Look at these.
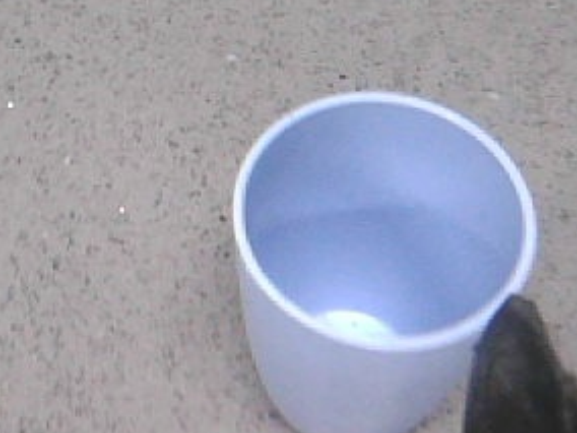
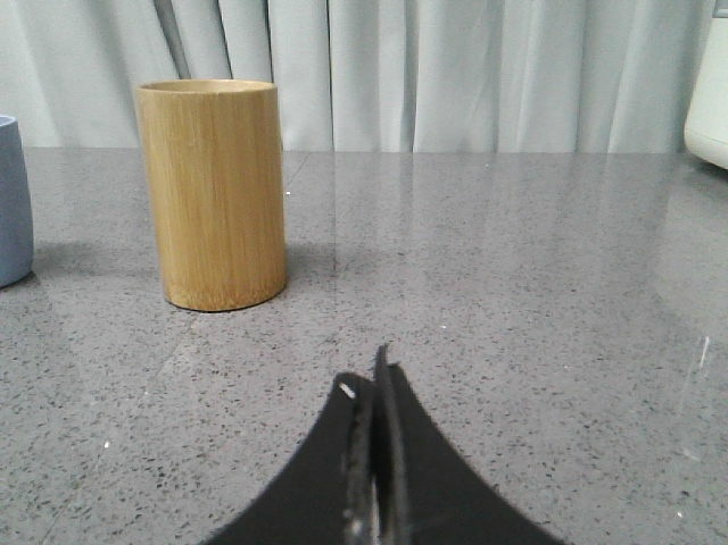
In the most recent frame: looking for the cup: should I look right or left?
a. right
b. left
b.

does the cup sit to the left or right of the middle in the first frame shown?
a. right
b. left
a.

